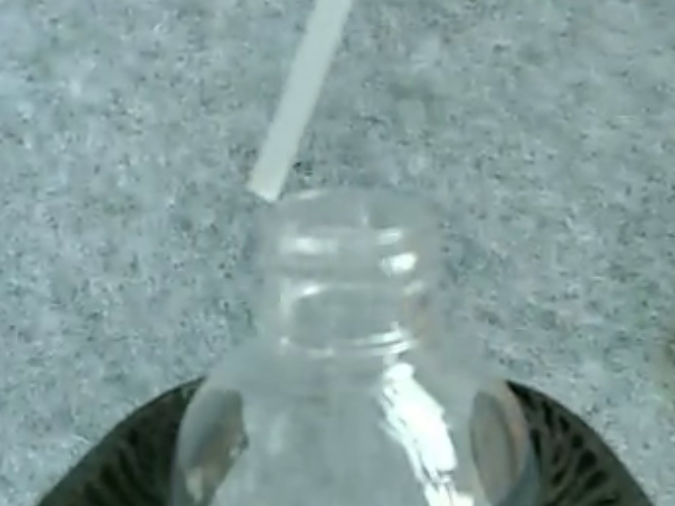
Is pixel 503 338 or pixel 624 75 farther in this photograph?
pixel 624 75

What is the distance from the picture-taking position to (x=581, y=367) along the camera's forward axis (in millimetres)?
214

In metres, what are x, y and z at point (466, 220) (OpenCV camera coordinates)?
(0.034, -0.009, 0.231)

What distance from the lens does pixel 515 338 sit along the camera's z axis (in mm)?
217

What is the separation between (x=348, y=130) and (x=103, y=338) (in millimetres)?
84

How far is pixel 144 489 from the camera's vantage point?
0.099 m

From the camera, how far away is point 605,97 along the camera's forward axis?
0.809 ft

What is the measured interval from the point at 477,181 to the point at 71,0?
0.429ft

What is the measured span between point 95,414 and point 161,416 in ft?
0.359

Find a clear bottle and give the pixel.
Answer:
(338, 430)

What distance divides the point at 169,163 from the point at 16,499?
90 millimetres

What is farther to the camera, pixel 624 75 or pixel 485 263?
pixel 624 75

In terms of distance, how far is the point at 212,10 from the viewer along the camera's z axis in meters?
0.261

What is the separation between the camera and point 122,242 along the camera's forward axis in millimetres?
230

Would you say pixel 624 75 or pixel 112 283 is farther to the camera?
pixel 624 75

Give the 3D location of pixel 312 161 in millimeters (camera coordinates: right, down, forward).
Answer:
(-7, -25, 239)

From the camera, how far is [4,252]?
230 millimetres

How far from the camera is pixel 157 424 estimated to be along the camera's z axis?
0.107 m
